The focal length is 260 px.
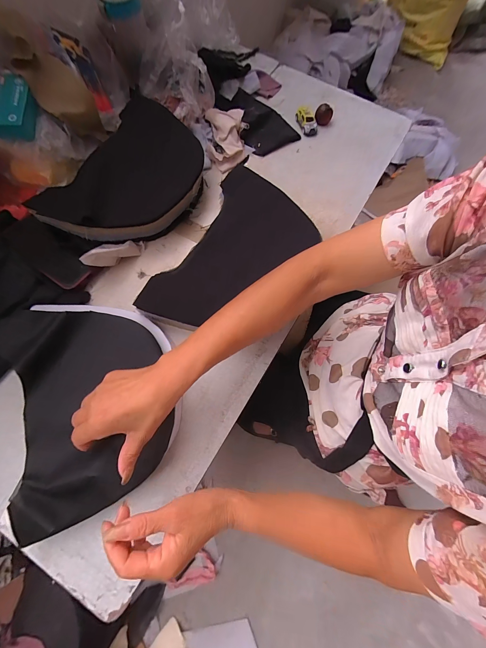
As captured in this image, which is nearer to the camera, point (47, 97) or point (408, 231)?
point (408, 231)

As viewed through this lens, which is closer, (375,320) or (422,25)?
(375,320)

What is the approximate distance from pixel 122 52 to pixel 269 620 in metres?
1.258

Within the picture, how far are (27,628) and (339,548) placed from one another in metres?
0.782

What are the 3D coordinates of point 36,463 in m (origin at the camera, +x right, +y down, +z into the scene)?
(-0.248, 0.168, 0.317)

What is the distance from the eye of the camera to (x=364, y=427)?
38.6 centimetres

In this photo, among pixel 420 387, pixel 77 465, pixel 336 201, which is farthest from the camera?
pixel 336 201

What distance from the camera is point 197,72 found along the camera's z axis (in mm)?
483

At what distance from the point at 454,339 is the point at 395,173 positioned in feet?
3.522

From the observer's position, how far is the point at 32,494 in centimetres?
30.4

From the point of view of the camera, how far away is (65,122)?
465 millimetres

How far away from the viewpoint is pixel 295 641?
0.634 meters

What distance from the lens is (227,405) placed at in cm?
38.8

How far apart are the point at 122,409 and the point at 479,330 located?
31.6 centimetres

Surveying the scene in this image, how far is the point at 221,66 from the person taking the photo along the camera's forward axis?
0.557 metres

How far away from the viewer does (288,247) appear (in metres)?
0.435

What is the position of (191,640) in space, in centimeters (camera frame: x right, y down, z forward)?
(-12.3, 75.3, 62.6)

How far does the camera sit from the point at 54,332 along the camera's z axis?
360 mm

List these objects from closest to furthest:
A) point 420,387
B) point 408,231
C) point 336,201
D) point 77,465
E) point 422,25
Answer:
point 408,231 < point 420,387 < point 77,465 < point 336,201 < point 422,25

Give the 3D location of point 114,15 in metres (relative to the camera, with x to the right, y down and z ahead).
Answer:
(-0.211, -0.507, 0.433)

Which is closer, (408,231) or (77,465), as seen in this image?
(408,231)

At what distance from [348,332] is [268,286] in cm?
23.2

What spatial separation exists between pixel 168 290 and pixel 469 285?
34.4 cm
